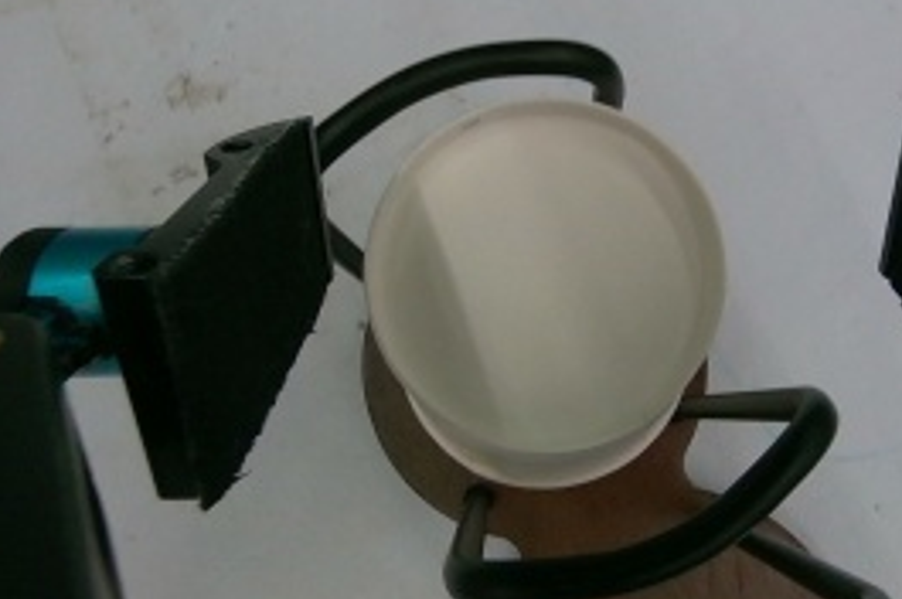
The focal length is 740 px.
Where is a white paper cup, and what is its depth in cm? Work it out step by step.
Pixel: (546, 267)
Opposite edges: (396, 377), (705, 197)
Apparent size = √((705 − 396)² + (377 − 197)²) = 358 px
Real size ≈ 5.3 cm
Distance = focal length × real size ÷ apparent size = 740 × 5.3 ÷ 358 = 11.0 cm
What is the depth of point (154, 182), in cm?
25.3
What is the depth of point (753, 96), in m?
0.270
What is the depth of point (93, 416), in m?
0.229
